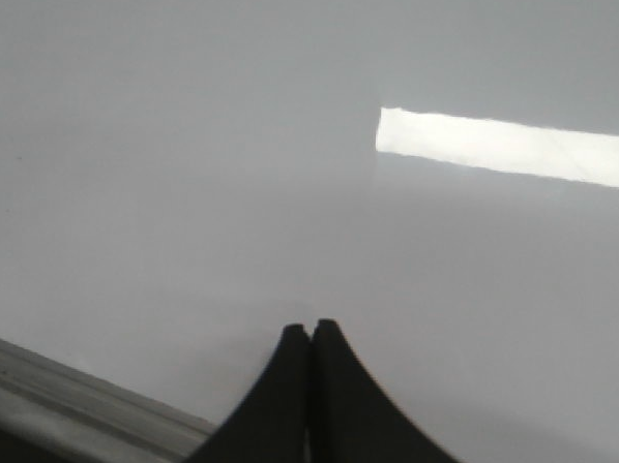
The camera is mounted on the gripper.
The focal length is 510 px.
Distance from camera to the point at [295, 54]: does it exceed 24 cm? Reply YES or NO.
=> NO.
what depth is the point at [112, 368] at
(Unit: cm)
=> 15.6 cm.
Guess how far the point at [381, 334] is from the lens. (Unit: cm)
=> 14.6 cm.
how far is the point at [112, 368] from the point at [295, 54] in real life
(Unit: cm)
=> 11.4 cm.
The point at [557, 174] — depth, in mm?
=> 148 mm.
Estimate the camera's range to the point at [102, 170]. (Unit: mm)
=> 170 mm.
